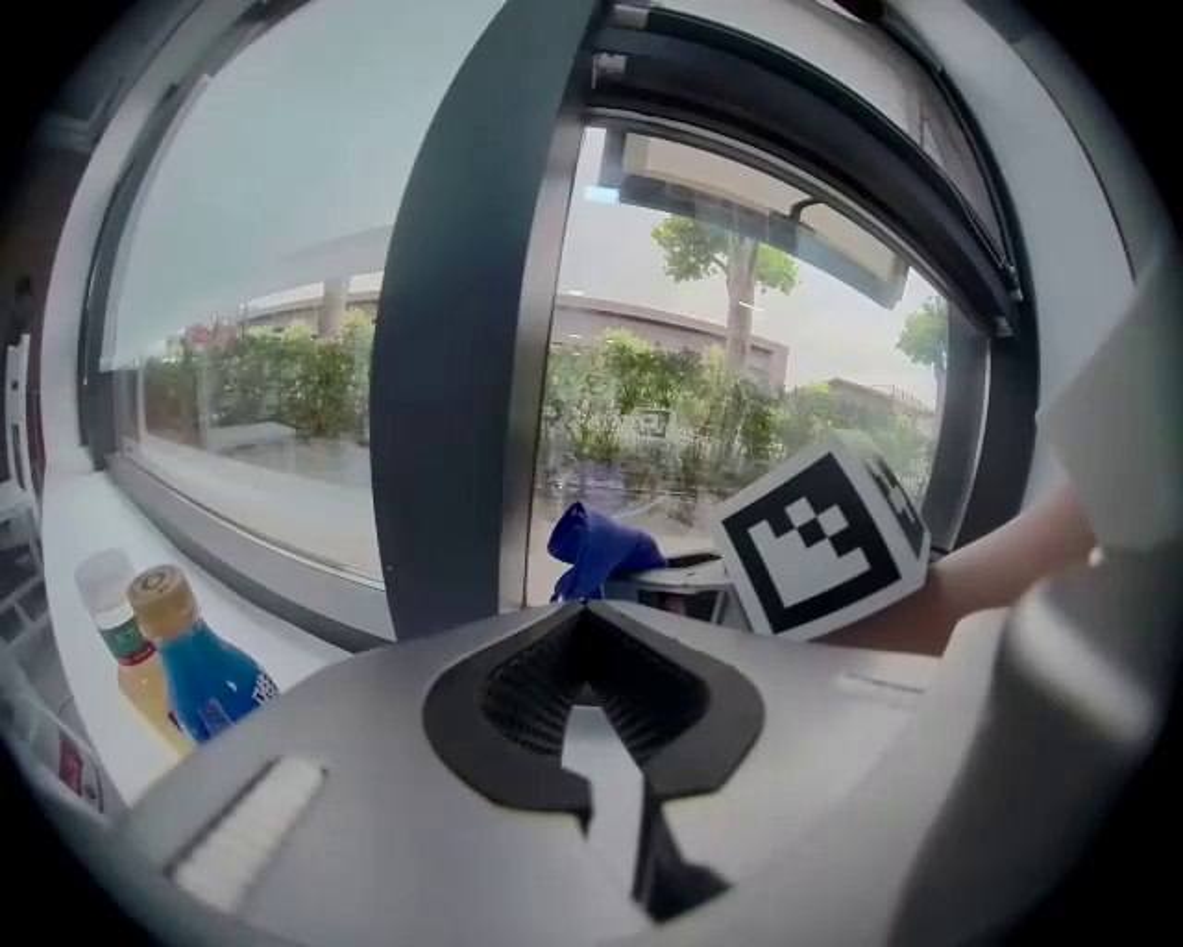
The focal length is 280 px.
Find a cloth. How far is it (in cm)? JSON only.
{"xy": [596, 548], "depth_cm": 17.0}
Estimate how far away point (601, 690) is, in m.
0.091
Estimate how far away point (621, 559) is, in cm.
18.0
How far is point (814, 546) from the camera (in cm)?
8.4
